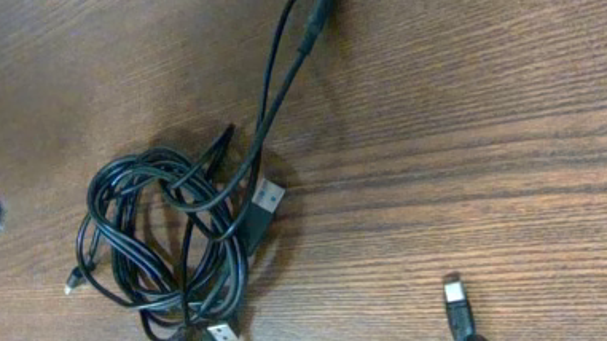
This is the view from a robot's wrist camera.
measured depth of point (536, 148): 18.4 cm
range the coil at (166, 241) to point (257, 26): 13.1 cm
depth to the small plug at (454, 300): 19.8 cm
the coil at (166, 241) depth from viewpoint: 30.1 cm
Euclidean distance point (13, 7) to the small plug at (454, 300): 41.8 cm
